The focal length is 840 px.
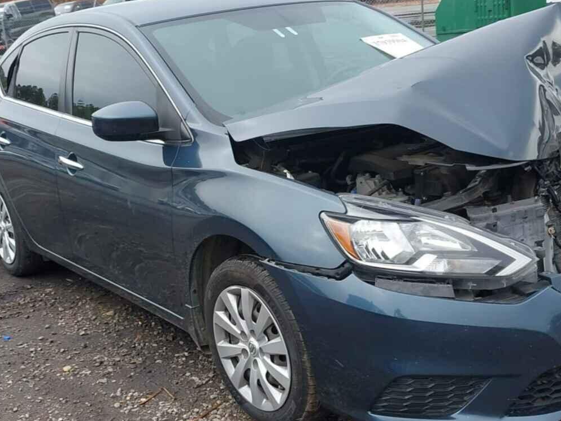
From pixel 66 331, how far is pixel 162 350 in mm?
711

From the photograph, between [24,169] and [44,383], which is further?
[24,169]

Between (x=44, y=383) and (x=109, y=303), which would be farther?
(x=109, y=303)

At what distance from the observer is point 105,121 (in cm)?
359

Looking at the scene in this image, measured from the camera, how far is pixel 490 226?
10.8 ft

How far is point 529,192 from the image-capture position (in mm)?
3602

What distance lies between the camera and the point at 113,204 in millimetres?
4112

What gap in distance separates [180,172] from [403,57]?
1.09 m

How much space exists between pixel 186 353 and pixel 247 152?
52.6 inches

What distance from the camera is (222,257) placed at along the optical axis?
11.8 ft

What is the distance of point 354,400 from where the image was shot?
3.00m

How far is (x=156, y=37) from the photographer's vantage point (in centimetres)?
413

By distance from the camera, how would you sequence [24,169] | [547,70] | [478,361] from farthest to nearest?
[24,169]
[547,70]
[478,361]

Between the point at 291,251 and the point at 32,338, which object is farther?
the point at 32,338

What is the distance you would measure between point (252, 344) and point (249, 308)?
0.16 m

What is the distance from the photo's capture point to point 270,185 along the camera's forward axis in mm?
3248

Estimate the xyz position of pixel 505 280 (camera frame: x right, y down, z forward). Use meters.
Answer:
(0.76, 0.24, 2.86)

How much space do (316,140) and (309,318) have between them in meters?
0.80

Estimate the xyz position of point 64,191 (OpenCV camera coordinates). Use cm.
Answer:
(-117, -10, 455)

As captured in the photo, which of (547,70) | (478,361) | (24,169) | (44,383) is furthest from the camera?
(24,169)

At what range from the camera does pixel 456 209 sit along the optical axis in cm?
335

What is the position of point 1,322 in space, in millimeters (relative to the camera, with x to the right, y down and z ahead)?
(-1678, 677, 5002)

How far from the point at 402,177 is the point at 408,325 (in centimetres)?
81
